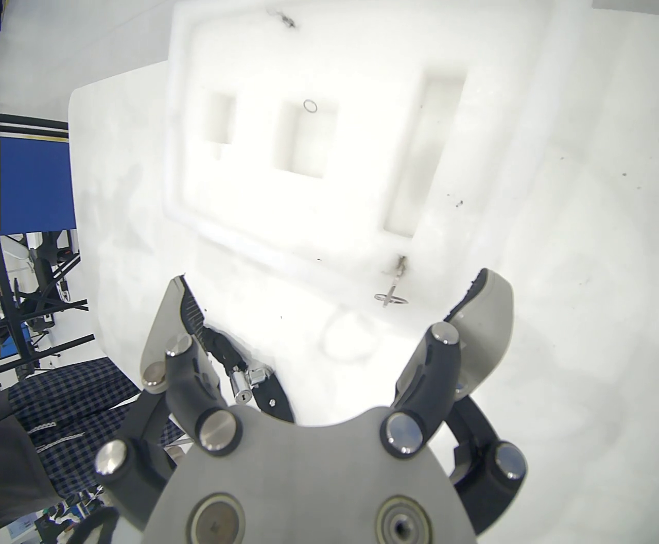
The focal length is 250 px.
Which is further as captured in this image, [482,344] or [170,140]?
[170,140]

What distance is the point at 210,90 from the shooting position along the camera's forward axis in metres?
0.203

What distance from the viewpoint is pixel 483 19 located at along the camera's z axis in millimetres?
104

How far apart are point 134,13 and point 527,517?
2.244 metres

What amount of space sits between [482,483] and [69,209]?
235.4cm

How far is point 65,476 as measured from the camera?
61.5 centimetres

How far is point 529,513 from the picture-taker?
6.83 inches

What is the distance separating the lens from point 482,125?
11.8 centimetres

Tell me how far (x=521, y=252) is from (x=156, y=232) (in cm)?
42.3

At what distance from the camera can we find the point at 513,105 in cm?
10.9

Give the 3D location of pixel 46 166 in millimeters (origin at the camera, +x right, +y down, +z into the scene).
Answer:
(-1615, -603, 1359)

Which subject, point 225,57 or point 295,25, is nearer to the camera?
point 295,25

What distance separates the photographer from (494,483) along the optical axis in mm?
60

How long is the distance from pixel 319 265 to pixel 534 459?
0.716 ft

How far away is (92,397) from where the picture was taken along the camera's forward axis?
0.743 meters

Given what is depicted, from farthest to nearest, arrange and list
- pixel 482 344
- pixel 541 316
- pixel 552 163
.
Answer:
pixel 541 316 > pixel 552 163 > pixel 482 344

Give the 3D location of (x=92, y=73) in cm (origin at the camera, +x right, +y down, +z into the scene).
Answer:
(-157.3, -136.0, 157.1)

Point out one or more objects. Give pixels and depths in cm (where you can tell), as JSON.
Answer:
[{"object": "small ring", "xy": [310, 105]}, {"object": "keyhole", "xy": [240, 396], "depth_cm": 26.1}]
